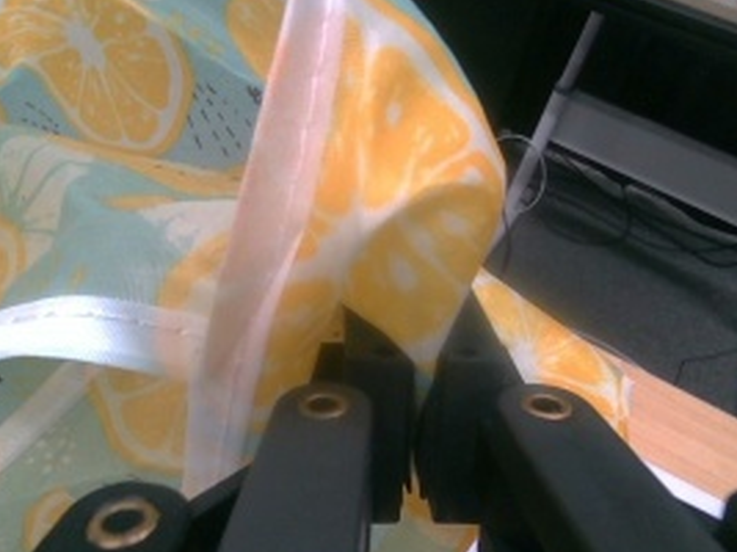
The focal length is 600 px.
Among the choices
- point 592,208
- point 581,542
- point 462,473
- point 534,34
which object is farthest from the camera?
point 592,208

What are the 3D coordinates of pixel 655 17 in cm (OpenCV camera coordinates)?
(41.5, -37.3, 88.6)

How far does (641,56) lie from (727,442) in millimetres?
1247

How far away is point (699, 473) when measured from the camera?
14.58 inches

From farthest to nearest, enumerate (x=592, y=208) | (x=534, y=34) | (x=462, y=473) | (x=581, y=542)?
(x=592, y=208)
(x=534, y=34)
(x=462, y=473)
(x=581, y=542)

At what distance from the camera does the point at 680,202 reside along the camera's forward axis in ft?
5.835

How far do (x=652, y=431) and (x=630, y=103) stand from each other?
1289 mm

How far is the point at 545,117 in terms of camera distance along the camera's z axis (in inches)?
60.57

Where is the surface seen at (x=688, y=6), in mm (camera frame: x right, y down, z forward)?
(465, -391, 892)

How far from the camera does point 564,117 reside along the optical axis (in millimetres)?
1545

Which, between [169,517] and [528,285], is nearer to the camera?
[169,517]

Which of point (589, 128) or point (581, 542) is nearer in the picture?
point (581, 542)

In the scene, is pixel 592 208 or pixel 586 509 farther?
pixel 592 208

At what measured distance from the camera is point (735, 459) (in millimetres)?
385

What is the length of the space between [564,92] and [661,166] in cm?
31.0

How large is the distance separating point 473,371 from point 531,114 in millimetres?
1621

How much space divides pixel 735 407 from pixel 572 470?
1558 mm

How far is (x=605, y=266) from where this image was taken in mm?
1634

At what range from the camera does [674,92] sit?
4.698ft

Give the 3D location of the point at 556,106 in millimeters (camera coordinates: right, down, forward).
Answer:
(465, -421, 1512)

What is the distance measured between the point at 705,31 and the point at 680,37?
31mm

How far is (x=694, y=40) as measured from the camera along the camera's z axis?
2.877ft

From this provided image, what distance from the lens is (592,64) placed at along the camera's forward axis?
1.450 m
